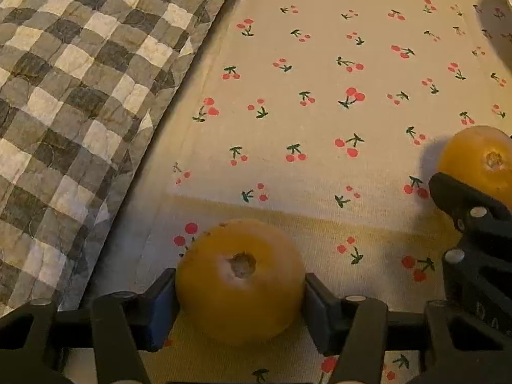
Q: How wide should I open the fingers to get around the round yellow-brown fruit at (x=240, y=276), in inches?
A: The width of the round yellow-brown fruit at (x=240, y=276) is 1.8 in.
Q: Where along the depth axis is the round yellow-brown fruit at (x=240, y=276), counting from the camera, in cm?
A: The round yellow-brown fruit at (x=240, y=276) has a depth from the camera of 12.9 cm.
